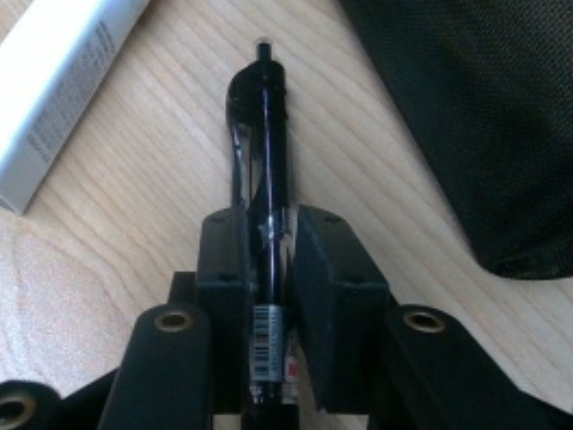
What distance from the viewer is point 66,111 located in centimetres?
11.5

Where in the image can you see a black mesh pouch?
[548,109]

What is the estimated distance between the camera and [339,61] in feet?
0.471

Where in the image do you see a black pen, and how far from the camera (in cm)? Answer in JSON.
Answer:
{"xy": [259, 131], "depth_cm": 10.3}

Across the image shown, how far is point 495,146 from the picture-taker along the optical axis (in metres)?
0.100

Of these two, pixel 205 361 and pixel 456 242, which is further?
pixel 456 242

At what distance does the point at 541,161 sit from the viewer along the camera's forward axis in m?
0.092

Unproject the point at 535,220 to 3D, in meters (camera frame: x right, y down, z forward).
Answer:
(0.048, 0.001, 0.100)

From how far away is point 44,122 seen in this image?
10.8 cm

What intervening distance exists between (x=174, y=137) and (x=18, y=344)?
0.213ft

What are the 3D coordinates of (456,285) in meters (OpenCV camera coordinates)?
(0.040, 0.017, 0.118)

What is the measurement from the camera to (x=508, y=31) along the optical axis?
8.7 centimetres

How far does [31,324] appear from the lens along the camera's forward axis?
102mm

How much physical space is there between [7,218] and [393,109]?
108mm

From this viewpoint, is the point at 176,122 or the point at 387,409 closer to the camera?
the point at 387,409

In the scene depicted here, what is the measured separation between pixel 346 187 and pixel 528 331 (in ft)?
0.175

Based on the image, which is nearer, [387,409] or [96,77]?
[387,409]

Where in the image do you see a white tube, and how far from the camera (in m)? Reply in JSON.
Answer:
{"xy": [46, 79], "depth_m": 0.107}

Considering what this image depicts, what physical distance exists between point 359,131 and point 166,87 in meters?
0.056

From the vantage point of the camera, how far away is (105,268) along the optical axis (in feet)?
0.359
